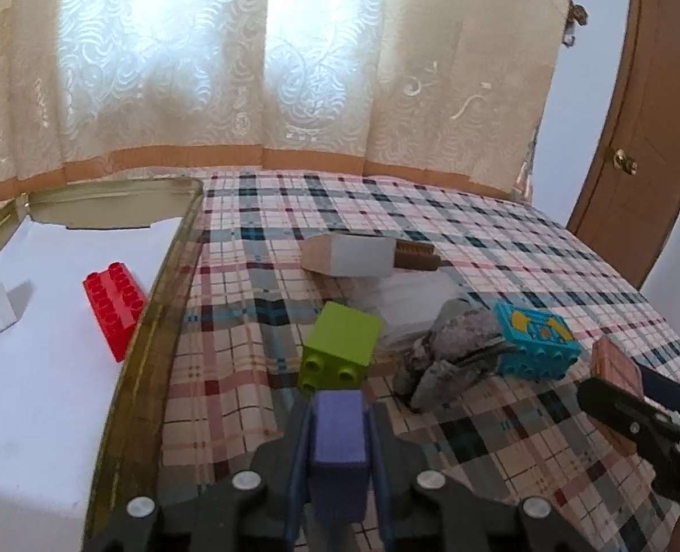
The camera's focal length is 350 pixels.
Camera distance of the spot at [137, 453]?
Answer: Roughly 0.097 m.
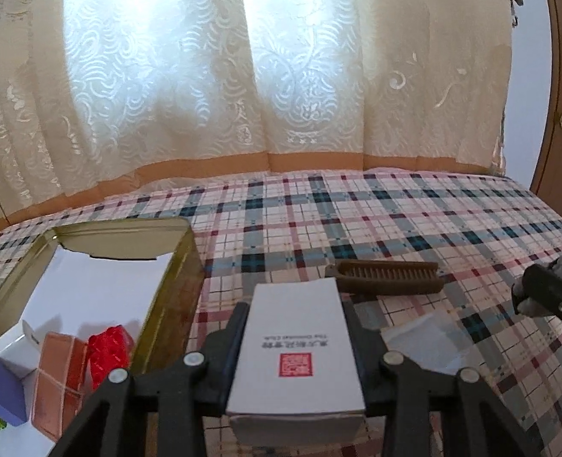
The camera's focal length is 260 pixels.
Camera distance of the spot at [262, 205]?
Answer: Roughly 0.315 m.
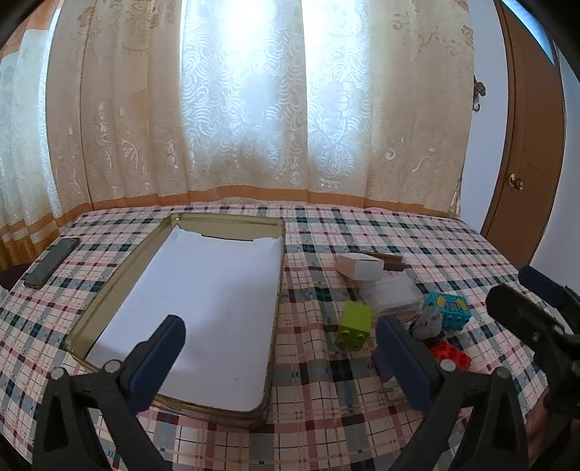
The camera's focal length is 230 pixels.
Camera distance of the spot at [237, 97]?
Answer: Roughly 0.429 m.
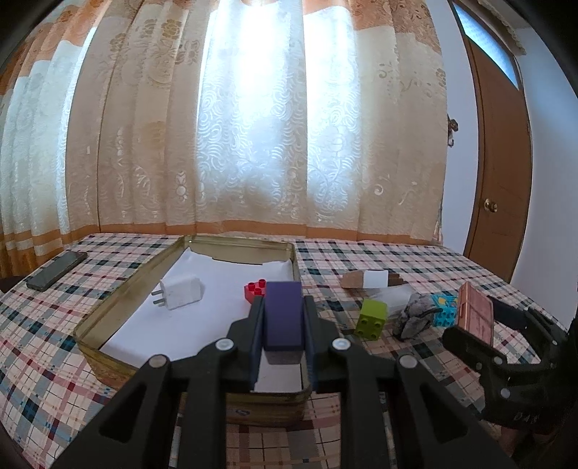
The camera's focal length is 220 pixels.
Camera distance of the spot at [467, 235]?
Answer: Roughly 0.732 m.
